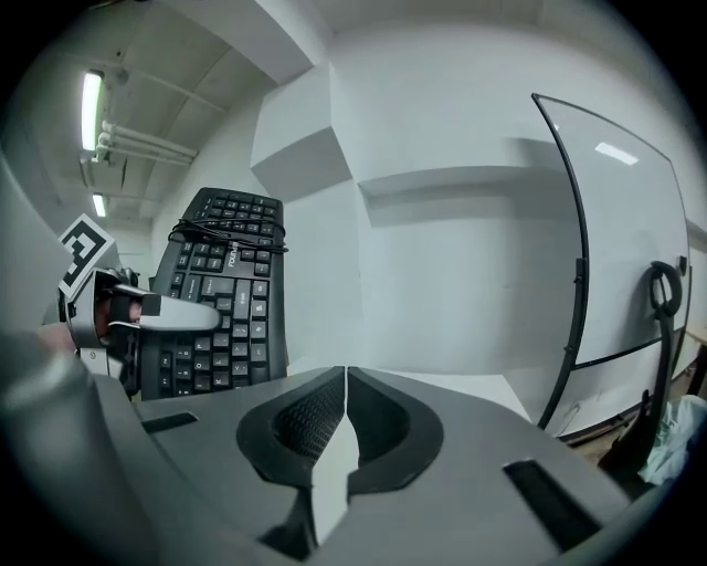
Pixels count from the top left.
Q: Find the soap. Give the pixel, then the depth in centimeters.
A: This photo doesn't show any soap.
Q: Any keyboard in view?
A: yes
Q: Work out how far the spot at pixel (310, 265) is from the camera's viewpoint.
A: roughly 68.4 centimetres
